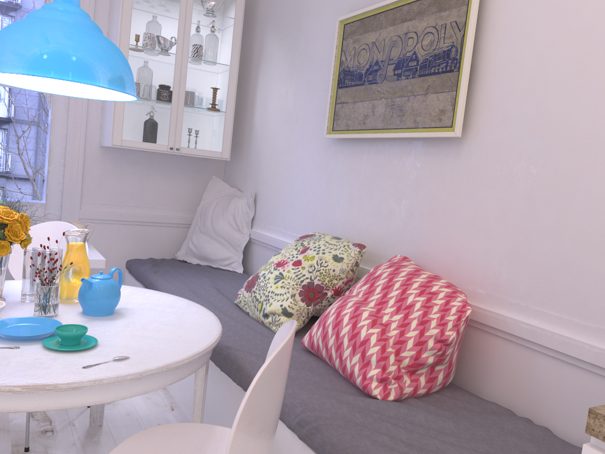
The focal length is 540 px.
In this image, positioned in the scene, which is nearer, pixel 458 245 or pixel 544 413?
pixel 544 413

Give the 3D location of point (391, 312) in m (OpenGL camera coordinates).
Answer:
(0.31, -0.30, -1.92)

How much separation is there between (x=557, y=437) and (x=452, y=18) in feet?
5.09

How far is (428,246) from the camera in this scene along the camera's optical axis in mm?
2268

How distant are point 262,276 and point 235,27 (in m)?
2.03

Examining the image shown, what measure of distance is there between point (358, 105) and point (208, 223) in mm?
1661

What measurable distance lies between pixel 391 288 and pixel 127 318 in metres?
0.94

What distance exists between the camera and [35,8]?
3624mm

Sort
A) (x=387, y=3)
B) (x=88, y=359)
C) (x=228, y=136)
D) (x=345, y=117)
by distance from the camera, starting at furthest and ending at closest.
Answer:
(x=228, y=136)
(x=345, y=117)
(x=387, y=3)
(x=88, y=359)

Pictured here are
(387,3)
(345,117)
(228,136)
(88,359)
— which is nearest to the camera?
(88,359)

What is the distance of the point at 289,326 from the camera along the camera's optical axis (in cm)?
134

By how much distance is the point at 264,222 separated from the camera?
3628 mm

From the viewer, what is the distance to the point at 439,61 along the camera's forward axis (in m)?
2.17

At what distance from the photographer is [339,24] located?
2.83 m

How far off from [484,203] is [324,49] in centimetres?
150

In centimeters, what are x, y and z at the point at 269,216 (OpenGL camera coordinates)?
(-22, 7, -356)

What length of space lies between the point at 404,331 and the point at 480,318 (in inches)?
13.1

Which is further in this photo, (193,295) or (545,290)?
(193,295)

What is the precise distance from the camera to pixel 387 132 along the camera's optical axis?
2.44 meters

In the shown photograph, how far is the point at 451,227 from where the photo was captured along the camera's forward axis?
7.08 feet

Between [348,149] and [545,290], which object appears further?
[348,149]

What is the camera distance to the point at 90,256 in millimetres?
2969

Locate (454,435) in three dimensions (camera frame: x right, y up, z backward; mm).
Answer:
(442, -608, -1572)
